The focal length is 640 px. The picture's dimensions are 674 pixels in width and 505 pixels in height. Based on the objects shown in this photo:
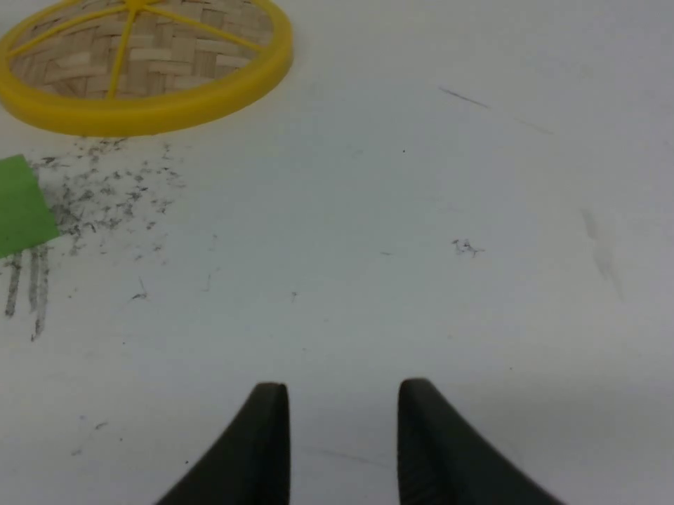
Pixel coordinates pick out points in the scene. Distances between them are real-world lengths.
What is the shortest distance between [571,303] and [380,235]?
98 mm

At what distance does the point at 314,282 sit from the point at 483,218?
10.1 centimetres

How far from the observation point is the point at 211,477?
0.268 ft

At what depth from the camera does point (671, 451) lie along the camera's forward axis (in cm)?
24.0

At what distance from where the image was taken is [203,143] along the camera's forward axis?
1.323 ft

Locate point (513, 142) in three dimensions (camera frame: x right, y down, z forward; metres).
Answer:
(0.109, -0.068, 0.399)

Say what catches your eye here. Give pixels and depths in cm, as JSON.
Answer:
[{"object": "green cube", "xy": [7, 205], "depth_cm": 31.0}]

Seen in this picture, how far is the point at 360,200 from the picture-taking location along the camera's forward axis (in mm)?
356

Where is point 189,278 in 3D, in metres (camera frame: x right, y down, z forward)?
(-0.072, 0.013, 0.310)

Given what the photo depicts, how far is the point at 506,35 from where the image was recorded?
51.4 centimetres

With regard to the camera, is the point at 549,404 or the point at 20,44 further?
the point at 20,44

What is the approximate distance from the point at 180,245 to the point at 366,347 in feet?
0.38

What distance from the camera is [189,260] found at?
1.050 ft

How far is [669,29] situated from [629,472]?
41.5 centimetres

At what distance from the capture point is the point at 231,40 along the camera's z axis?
45.6cm

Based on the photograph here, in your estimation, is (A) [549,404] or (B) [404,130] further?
(B) [404,130]

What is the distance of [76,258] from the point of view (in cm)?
32.2

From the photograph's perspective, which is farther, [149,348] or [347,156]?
[347,156]
